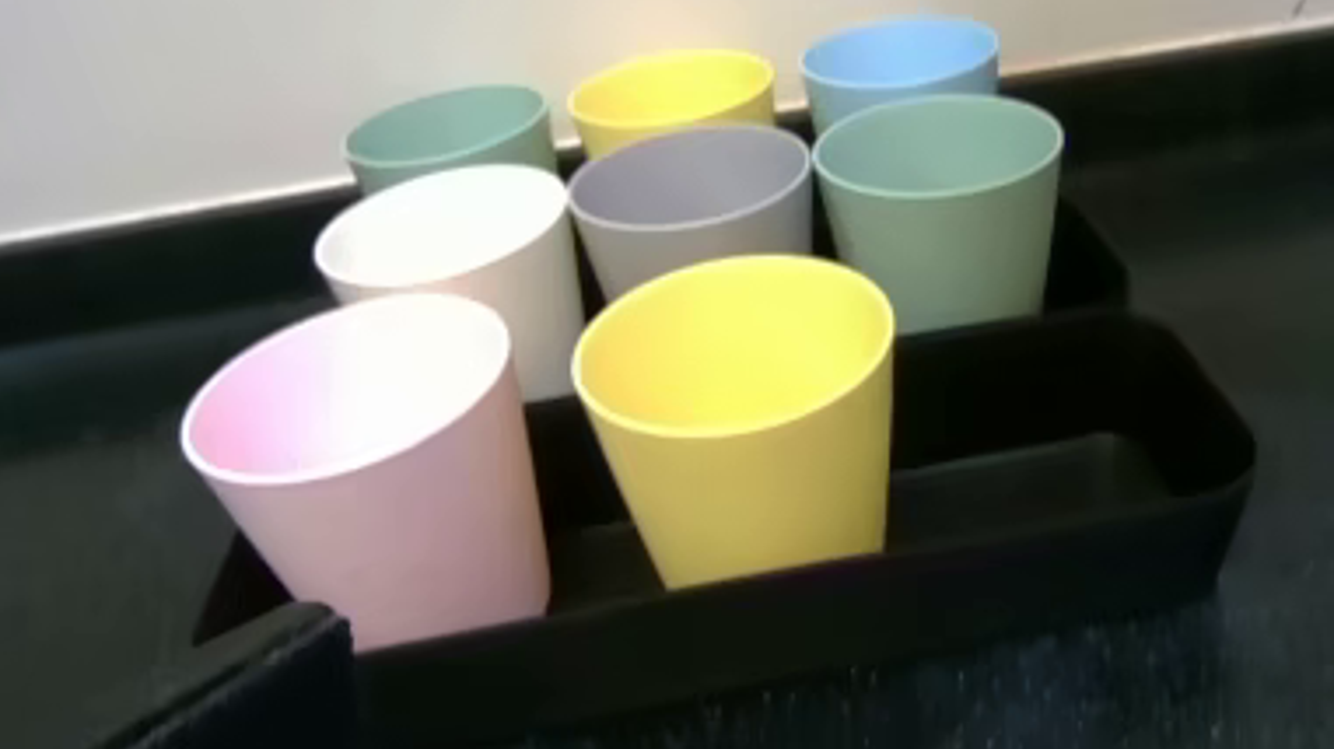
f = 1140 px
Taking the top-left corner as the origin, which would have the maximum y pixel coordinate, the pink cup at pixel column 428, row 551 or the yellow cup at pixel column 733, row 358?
the pink cup
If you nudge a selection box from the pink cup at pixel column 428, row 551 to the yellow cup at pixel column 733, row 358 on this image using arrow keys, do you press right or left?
right
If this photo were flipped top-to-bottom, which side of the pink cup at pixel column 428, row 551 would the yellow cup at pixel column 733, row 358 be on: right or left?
right
